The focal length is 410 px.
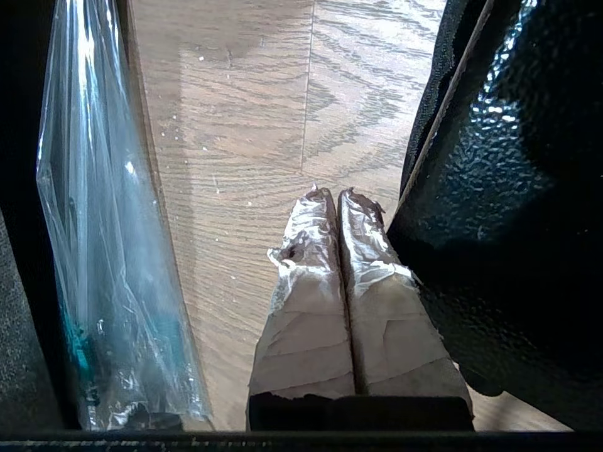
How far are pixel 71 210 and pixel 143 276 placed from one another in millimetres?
97

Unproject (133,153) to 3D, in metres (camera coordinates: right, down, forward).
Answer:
(-0.158, -0.068, 0.376)

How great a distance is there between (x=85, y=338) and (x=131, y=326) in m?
0.07

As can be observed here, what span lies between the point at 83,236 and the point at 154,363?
0.16 m

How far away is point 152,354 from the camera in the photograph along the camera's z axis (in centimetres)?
44.6

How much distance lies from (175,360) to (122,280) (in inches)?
4.17

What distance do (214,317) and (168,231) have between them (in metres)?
0.11

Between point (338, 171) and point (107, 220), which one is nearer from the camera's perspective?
point (338, 171)

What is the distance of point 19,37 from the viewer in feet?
1.07

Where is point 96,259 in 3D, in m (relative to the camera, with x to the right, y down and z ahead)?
(-0.216, 0.035, 0.421)

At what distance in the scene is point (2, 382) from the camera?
40.4cm

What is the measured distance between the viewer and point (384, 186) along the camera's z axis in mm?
280

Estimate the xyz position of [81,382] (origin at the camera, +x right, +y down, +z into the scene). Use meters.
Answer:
(-0.259, 0.185, 0.470)

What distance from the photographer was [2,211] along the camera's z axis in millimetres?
355

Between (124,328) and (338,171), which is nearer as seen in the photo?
(338,171)

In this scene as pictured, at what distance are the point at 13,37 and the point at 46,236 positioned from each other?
0.600 feet

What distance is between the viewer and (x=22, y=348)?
41.3 centimetres

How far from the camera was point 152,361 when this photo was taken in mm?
450

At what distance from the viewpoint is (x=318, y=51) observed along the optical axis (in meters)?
0.26

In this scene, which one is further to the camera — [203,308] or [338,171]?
[203,308]

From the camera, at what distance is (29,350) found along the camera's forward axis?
0.42m
